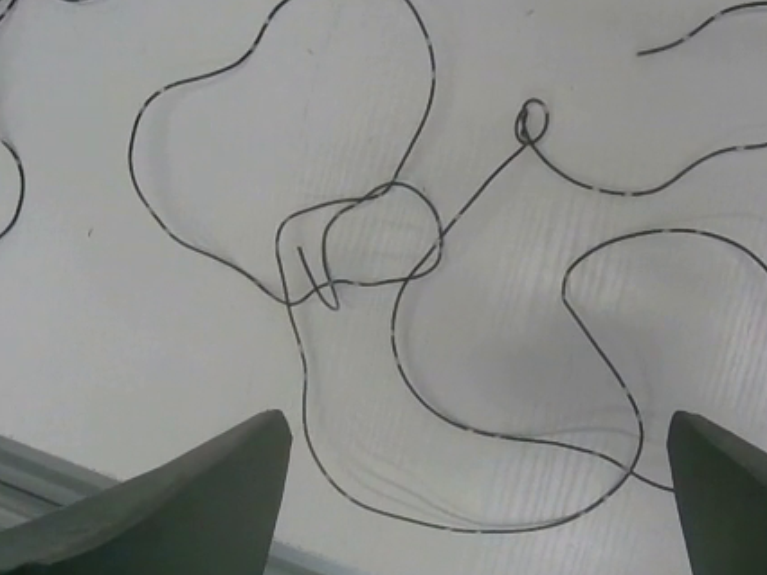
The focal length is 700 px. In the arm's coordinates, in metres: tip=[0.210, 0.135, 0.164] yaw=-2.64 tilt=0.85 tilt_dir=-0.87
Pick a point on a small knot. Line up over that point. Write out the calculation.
Small knot: at (535, 109)
Where the gripper would land: (564, 362)
Error right in the image ≈ -0.011 m
Error up in the image ≈ 0.112 m
Image right, in the arm's axes = (cos(yaw), sin(yaw)) = (cos(-2.64), sin(-2.64)) = (-0.877, -0.481)
Image up, in the arm's axes = (-sin(yaw), cos(yaw)) = (0.481, -0.877)
Move = error right · image right + error up · image up = -0.011 · (-0.877, -0.481) + 0.112 · (0.481, -0.877) = (0.064, -0.093) m
Target = tip + move = (0.210, 0.135) + (0.064, -0.093) = (0.274, 0.042) m
Length of the move = √(0.064² + (-0.093)²) = 0.113 m
Lined up already (within 0.02 m)? 0.113 ≥ 0.02, so no
